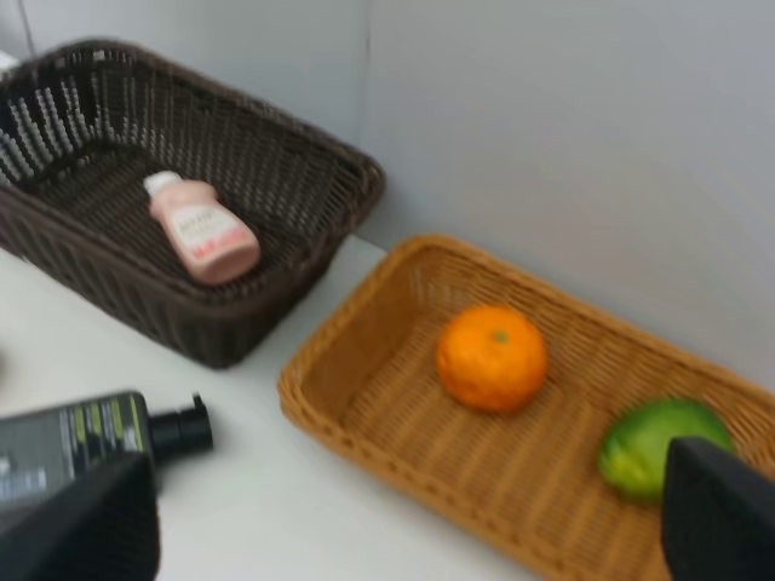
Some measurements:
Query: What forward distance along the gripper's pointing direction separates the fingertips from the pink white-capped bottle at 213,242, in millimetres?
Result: The pink white-capped bottle at 213,242 is 398 millimetres ahead.
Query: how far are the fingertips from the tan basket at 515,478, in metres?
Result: Around 0.384 metres to the tan basket at 515,478.
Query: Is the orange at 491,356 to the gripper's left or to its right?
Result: Right, as far as I can tell.
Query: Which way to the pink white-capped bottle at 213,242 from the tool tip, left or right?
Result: Left!
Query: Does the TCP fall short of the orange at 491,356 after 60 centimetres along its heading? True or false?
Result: false
